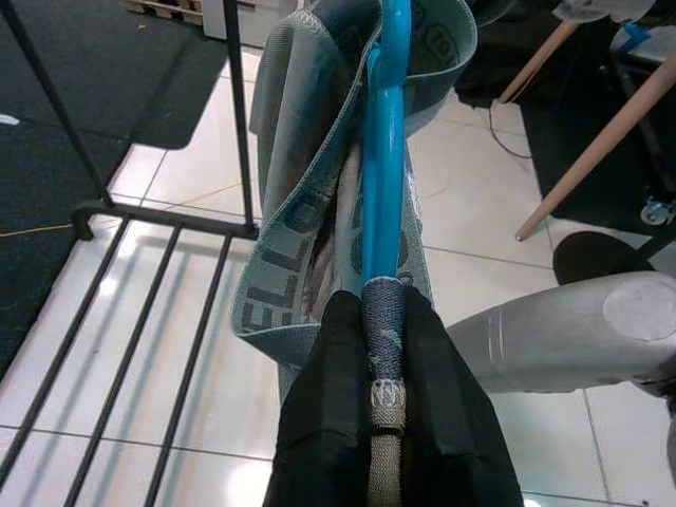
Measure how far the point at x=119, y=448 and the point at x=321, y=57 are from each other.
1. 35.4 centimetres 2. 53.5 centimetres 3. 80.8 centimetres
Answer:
3.
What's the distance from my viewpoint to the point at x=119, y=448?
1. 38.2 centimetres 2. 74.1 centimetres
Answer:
2.
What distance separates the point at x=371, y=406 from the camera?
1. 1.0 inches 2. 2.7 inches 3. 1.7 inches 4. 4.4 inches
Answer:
2.
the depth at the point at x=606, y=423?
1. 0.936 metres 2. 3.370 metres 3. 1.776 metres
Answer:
1.
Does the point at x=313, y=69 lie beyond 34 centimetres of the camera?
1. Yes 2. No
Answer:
2.
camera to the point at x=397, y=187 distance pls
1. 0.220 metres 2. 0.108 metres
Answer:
2.
